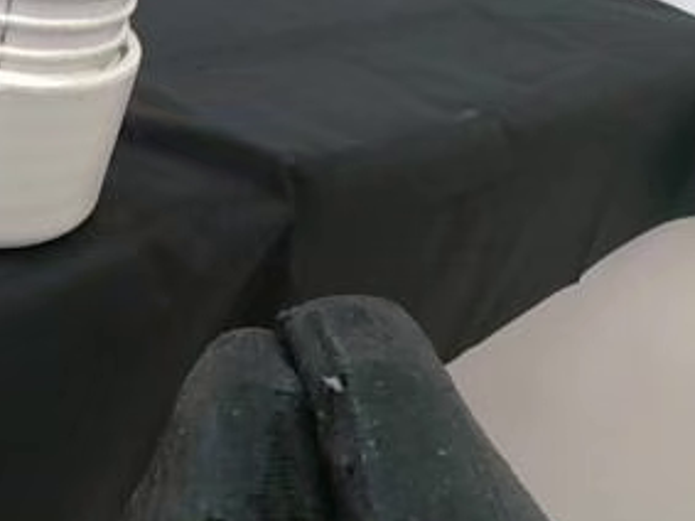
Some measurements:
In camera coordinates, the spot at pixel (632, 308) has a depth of 0.654 metres.
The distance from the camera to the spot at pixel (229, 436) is 0.070 metres.
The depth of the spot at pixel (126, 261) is 0.222 metres.
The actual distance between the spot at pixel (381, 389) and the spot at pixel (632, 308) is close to 0.606 metres.
